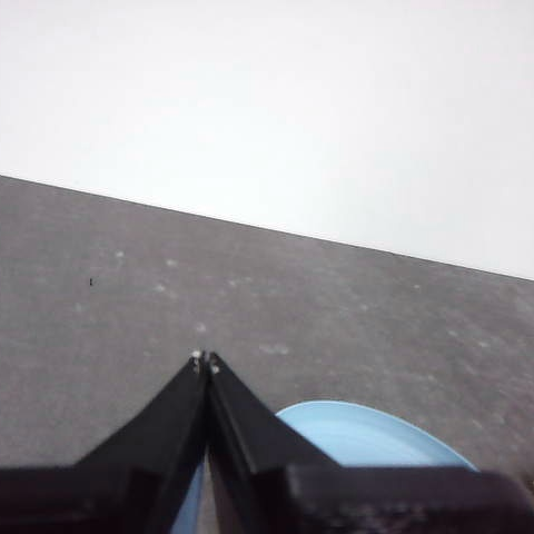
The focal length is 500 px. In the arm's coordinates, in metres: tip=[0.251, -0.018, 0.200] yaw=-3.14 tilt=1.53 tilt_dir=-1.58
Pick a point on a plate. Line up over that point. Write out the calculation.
Plate: at (363, 437)
Where the gripper would land: below the image
Gap right in the image: about 0.178 m
Gap up in the image: about 0.219 m
Image right, in the arm's axes = (cos(yaw), sin(yaw)) = (cos(-3.14), sin(-3.14)) = (-1.000, -0.002)
Image up, in the arm's axes = (-sin(yaw), cos(yaw)) = (0.002, -1.000)
Move = gap right * image right + gap up * image up = 0.178 * (-1.000, -0.002) + 0.219 * (0.002, -1.000) = (-0.178, -0.219) m
Goal = tip + move = (0.251, -0.018) + (-0.178, -0.219) = (0.073, -0.237) m
Length of the move = sqrt((-0.178)^2 + (-0.219)^2) = 0.282 m
Lined up before moving (within 0.02 m)? 0.282 >= 0.02, so no
